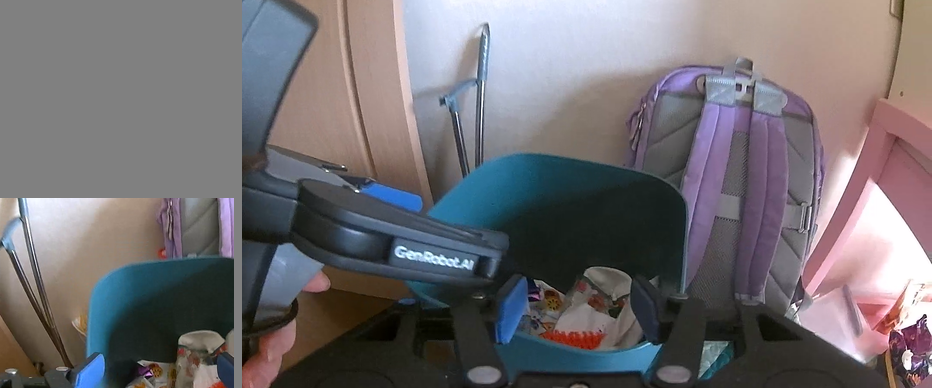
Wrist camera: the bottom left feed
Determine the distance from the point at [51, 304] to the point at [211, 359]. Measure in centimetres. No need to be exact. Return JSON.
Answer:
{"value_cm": 47}
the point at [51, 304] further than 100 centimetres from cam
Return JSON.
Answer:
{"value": false}
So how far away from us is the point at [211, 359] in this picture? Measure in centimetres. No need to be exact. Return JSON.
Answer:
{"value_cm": 34}
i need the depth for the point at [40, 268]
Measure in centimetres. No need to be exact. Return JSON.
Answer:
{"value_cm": 58}
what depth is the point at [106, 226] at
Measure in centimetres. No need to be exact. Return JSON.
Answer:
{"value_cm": 53}
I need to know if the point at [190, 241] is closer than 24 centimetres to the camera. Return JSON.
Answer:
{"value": false}
